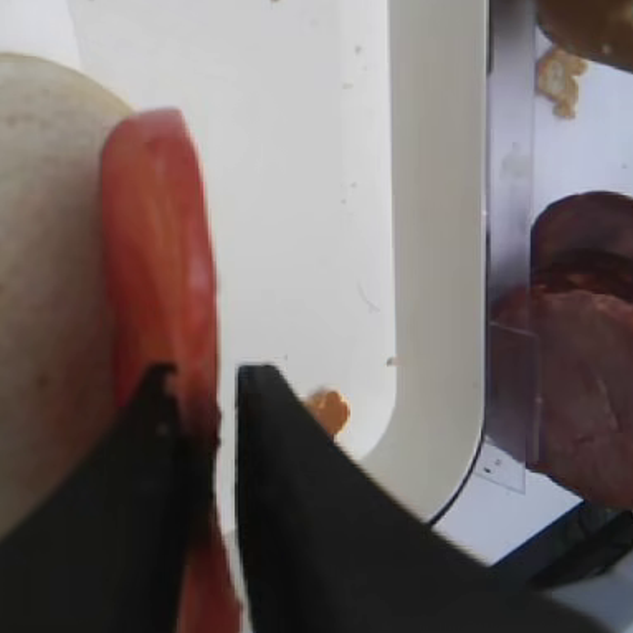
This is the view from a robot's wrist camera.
Please say whether the tray near x=437, y=209 lies to the right of the robot's hand.
[a] No
[b] Yes
Answer: b
Tell me how far into the scene the tray near x=437, y=209 sits, measured from the camera.
[a] 31.3 cm
[b] 21.8 cm
[c] 44.9 cm
Answer: b
